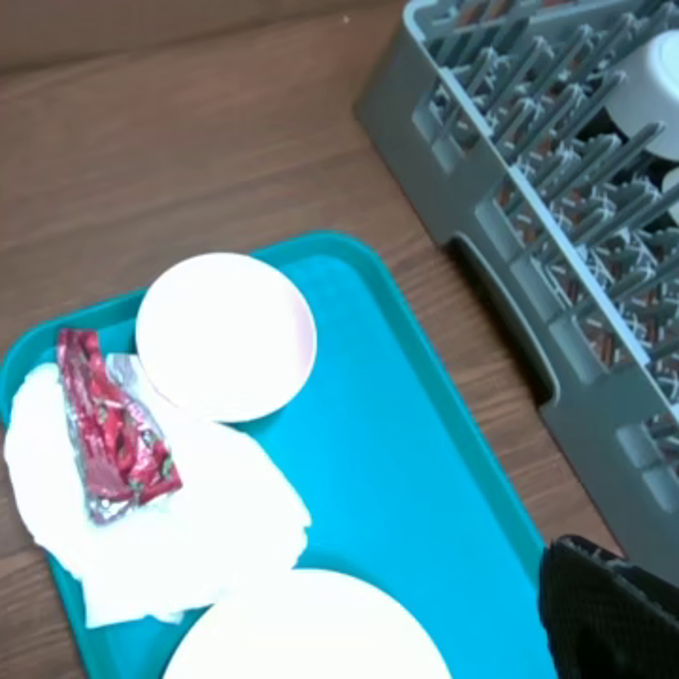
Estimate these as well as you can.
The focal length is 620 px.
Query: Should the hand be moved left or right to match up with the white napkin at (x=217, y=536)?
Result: left
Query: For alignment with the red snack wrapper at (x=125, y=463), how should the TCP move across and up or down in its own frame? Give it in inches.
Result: 3.1 inches left, 6.6 inches down
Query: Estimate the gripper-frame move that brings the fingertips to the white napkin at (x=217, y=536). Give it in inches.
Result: 0.8 inches left, 8.3 inches down, 8.8 inches forward
